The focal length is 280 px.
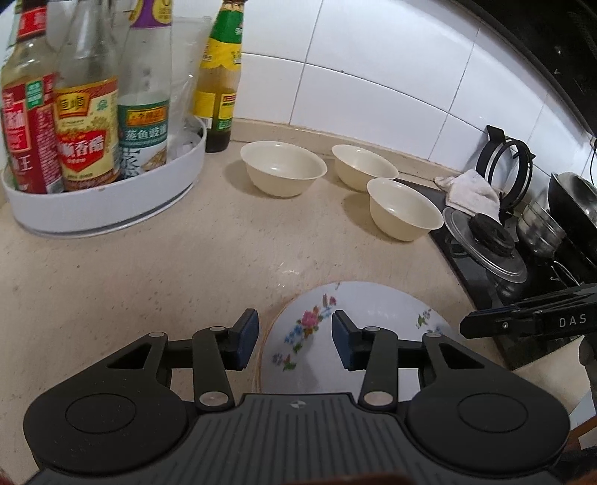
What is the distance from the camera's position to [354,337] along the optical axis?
11.1 cm

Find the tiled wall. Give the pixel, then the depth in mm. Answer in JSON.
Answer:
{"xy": [373, 75], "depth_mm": 430}

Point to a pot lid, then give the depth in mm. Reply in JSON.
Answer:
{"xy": [485, 243], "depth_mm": 383}

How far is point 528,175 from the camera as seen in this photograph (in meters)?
0.538

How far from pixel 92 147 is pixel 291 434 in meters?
0.254

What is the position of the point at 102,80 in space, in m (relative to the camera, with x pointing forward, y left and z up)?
(0.153, 0.157, 0.138)

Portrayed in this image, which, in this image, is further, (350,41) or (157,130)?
(350,41)

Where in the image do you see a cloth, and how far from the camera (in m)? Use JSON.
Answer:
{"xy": [470, 192], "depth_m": 0.515}

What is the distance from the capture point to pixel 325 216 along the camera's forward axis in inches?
13.95

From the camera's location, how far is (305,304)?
0.647 ft

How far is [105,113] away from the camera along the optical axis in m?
0.175

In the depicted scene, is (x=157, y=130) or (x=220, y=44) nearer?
(x=157, y=130)

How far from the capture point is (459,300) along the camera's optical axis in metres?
0.293

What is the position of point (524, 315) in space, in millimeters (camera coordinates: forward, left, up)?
(144, -162, -46)

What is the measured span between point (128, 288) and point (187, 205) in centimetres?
13.4

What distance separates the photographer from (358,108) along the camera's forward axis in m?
0.475

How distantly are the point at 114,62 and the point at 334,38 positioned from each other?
37.5cm

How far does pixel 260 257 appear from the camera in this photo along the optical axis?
27.0cm

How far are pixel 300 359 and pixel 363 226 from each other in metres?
0.231

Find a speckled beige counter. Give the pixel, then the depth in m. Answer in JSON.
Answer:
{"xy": [149, 269], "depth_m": 0.225}

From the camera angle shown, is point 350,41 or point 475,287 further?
point 350,41
